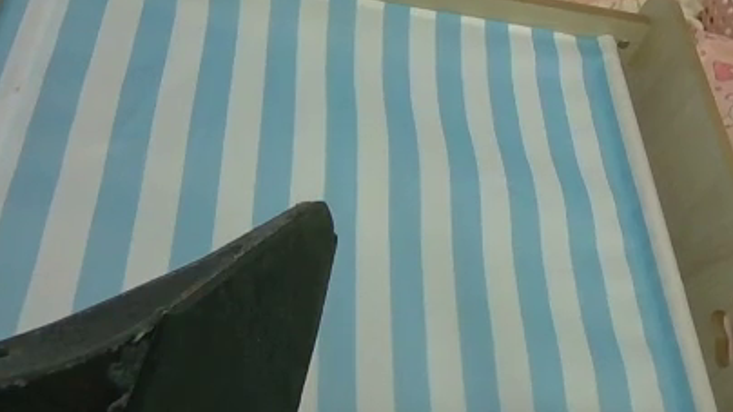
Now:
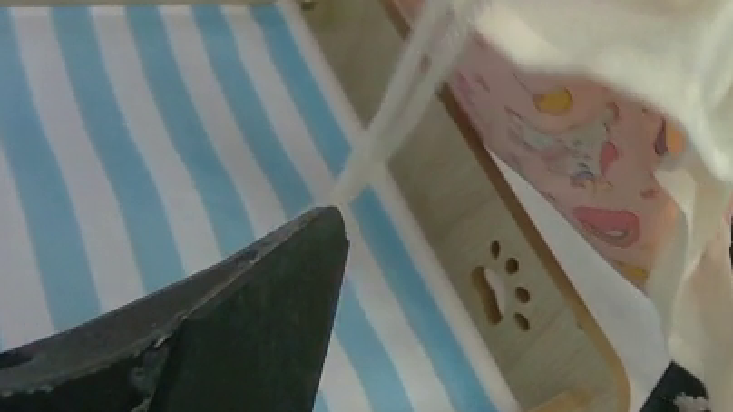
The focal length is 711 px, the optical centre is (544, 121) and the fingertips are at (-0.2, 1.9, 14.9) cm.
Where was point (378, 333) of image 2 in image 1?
[619, 342]
